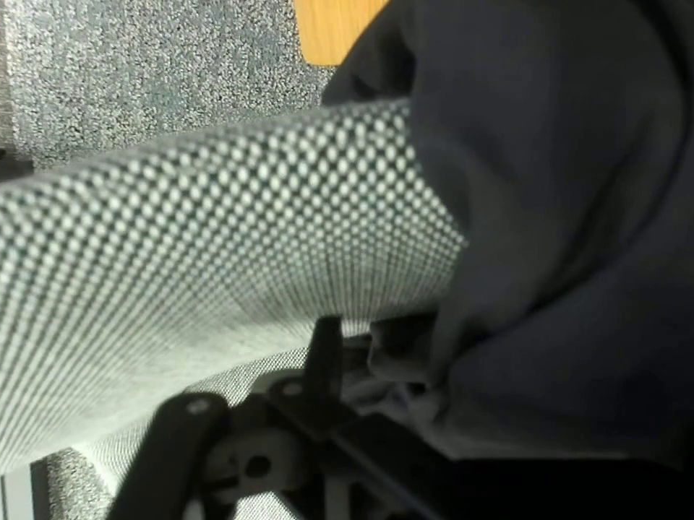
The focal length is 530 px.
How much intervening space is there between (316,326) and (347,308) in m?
0.01

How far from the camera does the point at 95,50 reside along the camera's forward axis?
0.92m

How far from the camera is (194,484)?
89 mm

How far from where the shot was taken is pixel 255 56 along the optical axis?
899 millimetres

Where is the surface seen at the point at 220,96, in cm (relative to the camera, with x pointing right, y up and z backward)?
(-21.4, 27.8, -92.0)

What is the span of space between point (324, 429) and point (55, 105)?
3.340 ft

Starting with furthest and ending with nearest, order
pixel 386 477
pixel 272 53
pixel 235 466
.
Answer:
pixel 272 53
pixel 235 466
pixel 386 477

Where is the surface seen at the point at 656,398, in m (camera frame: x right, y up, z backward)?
(0.059, -0.026, -0.097)

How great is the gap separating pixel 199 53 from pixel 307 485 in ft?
3.00

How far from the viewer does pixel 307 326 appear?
0.500 feet

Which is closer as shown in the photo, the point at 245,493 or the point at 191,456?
the point at 191,456

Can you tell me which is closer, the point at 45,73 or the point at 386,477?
the point at 386,477

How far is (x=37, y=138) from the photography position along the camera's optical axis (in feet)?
3.13

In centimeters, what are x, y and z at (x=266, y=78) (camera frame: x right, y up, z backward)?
(-13.4, 30.6, -90.5)

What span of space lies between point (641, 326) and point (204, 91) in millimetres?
931

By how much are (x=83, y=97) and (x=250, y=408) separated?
97.2cm

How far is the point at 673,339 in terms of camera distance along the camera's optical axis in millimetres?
89

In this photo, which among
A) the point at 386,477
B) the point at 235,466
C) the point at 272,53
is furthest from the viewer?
the point at 272,53

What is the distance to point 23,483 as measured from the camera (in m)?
1.02

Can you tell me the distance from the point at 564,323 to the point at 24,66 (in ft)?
3.51

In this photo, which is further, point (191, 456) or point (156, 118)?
point (156, 118)

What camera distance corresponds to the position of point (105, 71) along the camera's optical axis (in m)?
0.92

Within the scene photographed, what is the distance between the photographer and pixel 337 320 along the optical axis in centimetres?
15.1
